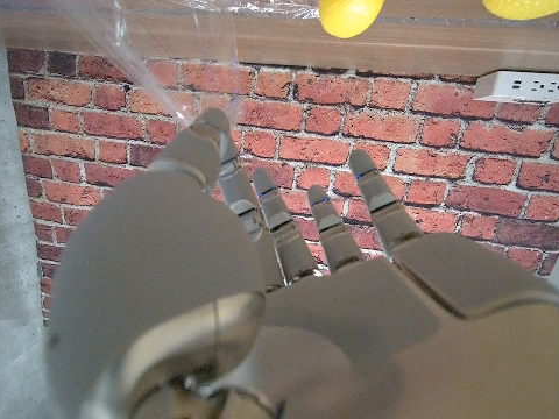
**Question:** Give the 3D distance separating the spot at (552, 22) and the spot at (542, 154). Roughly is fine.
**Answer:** Best guess: 16 in.

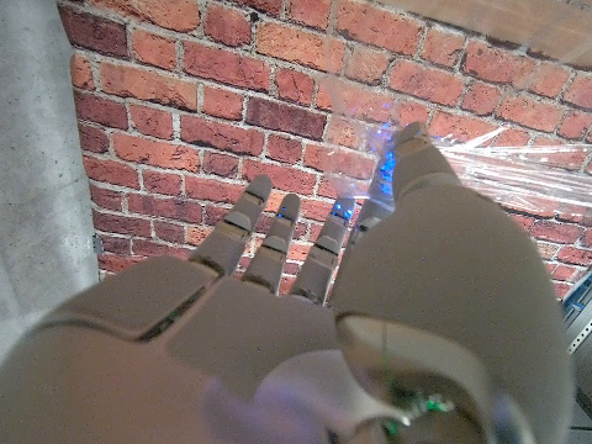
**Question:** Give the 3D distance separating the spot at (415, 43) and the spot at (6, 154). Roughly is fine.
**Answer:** Best guess: 34 in.

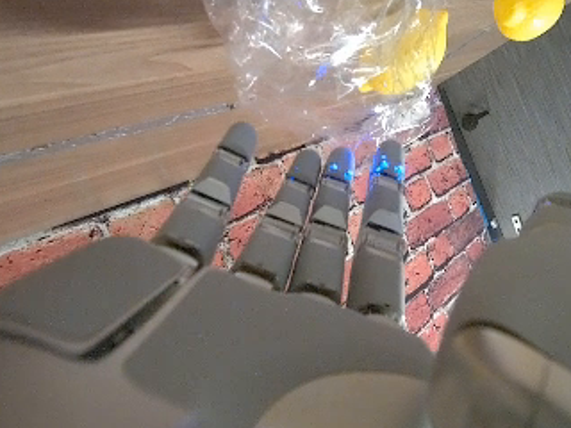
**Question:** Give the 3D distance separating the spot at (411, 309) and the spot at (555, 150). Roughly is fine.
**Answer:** Best guess: 57 in.

